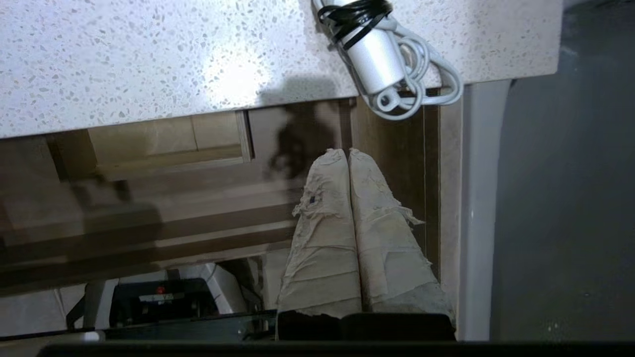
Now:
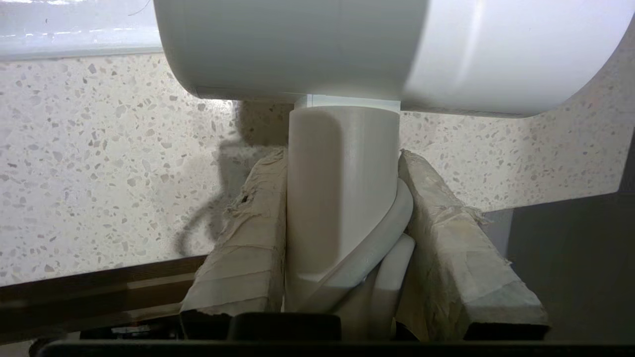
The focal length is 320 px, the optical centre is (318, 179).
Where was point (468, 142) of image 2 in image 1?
[425, 25]
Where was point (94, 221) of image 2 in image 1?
[152, 82]
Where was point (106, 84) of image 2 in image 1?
out of view
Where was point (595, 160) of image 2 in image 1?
[533, 44]
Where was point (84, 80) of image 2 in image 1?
out of view
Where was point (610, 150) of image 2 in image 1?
[544, 36]
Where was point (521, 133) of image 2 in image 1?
[467, 18]
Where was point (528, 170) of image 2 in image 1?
[477, 50]
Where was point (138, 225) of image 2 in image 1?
[183, 87]
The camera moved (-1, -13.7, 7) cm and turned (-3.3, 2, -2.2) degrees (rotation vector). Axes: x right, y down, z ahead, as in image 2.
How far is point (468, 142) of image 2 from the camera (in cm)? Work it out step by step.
In image 1: (425, 25)
Lens distortion: small
With the camera's turn undone = (425, 25) rotated by (3.3, -2, 2.2) degrees = (422, 8)
Disparity in y = 8 - 142 = -134 px
Pixels from centre = 8 - 179 = -171 px
Depth = (focal length · move down - pixels from centre · move ahead) / disparity = (320 · (-13.7) - (-171) · 7) / (-134) = (-4384 - (-1197)) / (-134) = -3187 / (-134) = 23.8 cm
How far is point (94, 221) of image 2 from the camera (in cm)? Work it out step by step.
In image 1: (152, 82)
Lens distortion: small
With the camera's turn undone = (152, 82) rotated by (3.3, -2, 2.2) degrees = (138, 53)
Disparity in y = 53 - 221 = -168 px
Pixels from centre = 53 - 179 = -126 px
Depth = (focal length · move down - pixels from centre · move ahead) / disparity = (320 · (-13.7) - (-126) · 7) / (-168) = (-4384 - (-882)) / (-168) = -3502 / (-168) = 20.8 cm
